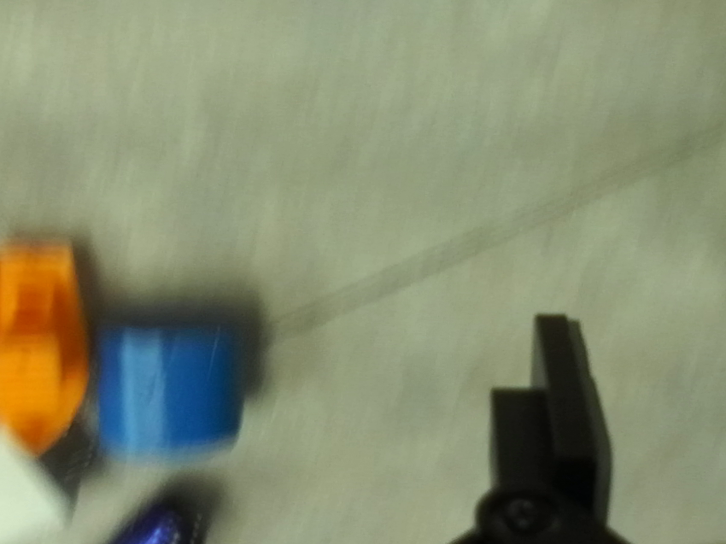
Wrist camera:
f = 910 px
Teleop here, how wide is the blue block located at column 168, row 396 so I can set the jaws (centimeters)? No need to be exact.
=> 4 cm.
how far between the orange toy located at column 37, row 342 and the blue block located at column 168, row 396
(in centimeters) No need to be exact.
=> 4 cm.
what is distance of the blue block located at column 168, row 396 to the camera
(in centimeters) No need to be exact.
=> 28 cm.
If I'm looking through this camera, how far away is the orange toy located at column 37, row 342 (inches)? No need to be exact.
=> 10 in.
